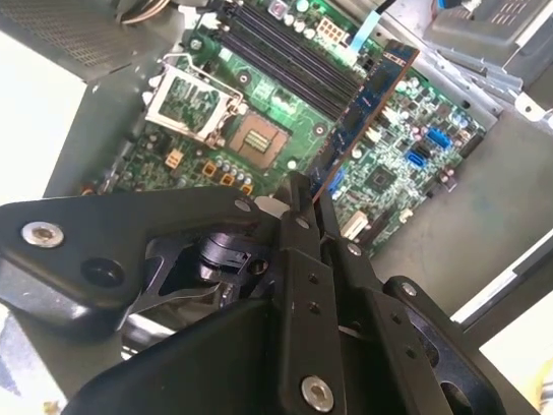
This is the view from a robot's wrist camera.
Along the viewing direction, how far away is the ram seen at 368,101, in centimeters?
14.3 cm

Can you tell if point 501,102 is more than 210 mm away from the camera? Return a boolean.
true

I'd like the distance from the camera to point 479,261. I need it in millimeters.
274 mm

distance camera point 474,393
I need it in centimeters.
8.9 cm

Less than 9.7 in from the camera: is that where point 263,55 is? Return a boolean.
false

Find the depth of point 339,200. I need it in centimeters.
36.8 cm

